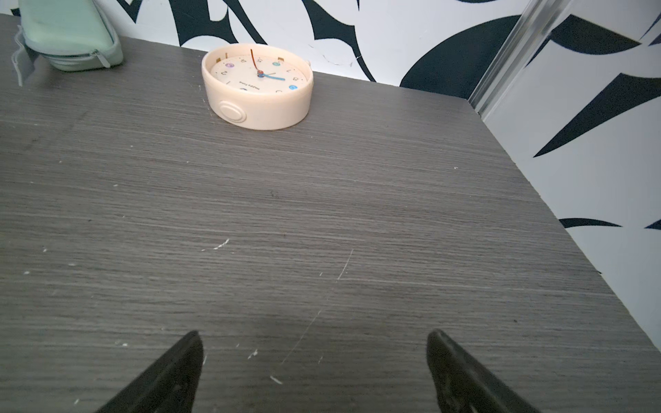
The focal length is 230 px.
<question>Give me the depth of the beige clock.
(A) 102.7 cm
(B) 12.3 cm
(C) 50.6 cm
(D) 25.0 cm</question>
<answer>D</answer>
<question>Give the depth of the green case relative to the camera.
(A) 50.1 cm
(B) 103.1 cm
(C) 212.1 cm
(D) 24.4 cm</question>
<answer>D</answer>
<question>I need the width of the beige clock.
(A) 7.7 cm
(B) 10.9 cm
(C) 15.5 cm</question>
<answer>B</answer>
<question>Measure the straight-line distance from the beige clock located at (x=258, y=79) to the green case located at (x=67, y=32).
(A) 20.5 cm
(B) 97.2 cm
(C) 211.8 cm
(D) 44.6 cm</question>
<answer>A</answer>
